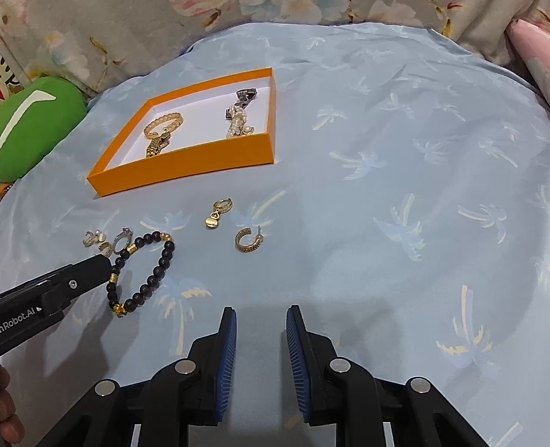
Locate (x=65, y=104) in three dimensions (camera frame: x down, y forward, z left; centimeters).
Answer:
(-33.7, 49.3, 54.4)

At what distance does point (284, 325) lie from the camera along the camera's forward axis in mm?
141

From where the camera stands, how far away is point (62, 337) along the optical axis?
0.153 meters

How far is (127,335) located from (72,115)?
66.9 centimetres

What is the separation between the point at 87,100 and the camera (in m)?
0.577

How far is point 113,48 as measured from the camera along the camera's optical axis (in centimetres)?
46.6

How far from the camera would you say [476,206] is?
0.557 ft

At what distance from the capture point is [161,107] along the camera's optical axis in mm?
386

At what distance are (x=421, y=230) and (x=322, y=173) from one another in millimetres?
93

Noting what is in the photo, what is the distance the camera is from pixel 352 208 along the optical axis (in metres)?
0.188

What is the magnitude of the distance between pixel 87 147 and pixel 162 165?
295 mm

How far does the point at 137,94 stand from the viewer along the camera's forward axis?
466mm

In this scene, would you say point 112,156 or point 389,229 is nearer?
point 389,229

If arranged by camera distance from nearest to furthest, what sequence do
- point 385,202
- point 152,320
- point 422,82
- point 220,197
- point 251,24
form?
point 152,320 < point 385,202 < point 220,197 < point 422,82 < point 251,24

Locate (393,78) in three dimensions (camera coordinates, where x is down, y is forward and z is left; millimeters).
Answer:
(-218, 325, -175)

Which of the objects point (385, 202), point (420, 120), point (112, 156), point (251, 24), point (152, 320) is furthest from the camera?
point (251, 24)

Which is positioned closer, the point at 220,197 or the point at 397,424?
the point at 397,424

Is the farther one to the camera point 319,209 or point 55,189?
point 55,189

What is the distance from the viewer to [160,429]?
0.046 meters

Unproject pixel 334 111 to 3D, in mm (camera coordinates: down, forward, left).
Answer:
(-132, 289, -70)

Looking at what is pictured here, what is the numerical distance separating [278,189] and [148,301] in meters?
0.131

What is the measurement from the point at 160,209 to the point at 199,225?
0.170 feet

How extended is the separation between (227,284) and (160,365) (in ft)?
0.224
